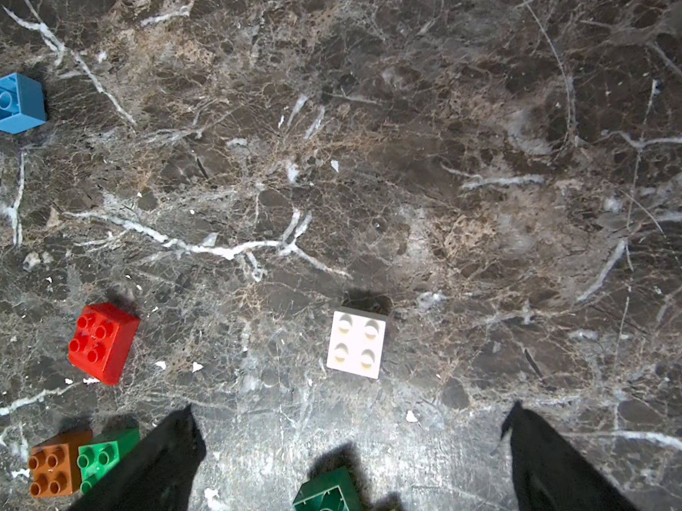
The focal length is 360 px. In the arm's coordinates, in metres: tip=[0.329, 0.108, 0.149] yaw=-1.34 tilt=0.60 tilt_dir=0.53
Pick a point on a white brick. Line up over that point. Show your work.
White brick: pixel (357, 344)
Spot straight below the gripper: (392, 328)
Gap right in the picture ≈ -0.019 m
Gap up in the picture ≈ -0.006 m
Picture right, in the arm's axes = (cos(yaw), sin(yaw)) = (cos(-1.34), sin(-1.34)) = (0.229, -0.973)
Picture up, in the arm's axes = (-sin(yaw), cos(yaw)) = (0.973, 0.229)
Move = gap right × picture right + gap up × picture up = -0.019 × (0.229, -0.973) + (-0.006) × (0.973, 0.229) = (-0.010, 0.017) m
Target = tip + move = (0.329, 0.108) + (-0.010, 0.017) = (0.319, 0.125) m
Distance to move = √((-0.010)² + 0.017²) = 0.01972 m
Lined up before moving (within 0.02 m)? 0.01972 < 0.02, so yes
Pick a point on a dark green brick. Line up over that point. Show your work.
Dark green brick: pixel (328, 500)
Spot straight below the gripper: (392, 328)
Gap right in the picture ≈ -0.037 m
Gap up in the picture ≈ -0.092 m
Picture right, in the arm's axes = (cos(yaw), sin(yaw)) = (cos(-1.34), sin(-1.34)) = (0.229, -0.973)
Picture up, in the arm's axes = (-sin(yaw), cos(yaw)) = (0.973, 0.229)
Move = gap right × picture right + gap up × picture up = -0.037 × (0.229, -0.973) + (-0.092) × (0.973, 0.229) = (-0.098, 0.015) m
Target = tip + move = (0.329, 0.108) + (-0.098, 0.015) = (0.231, 0.123) m
Distance to move = √((-0.098)² + 0.015²) = 0.099 m
Lined up before moving (within 0.02 m)? 0.099 ≥ 0.02, so no
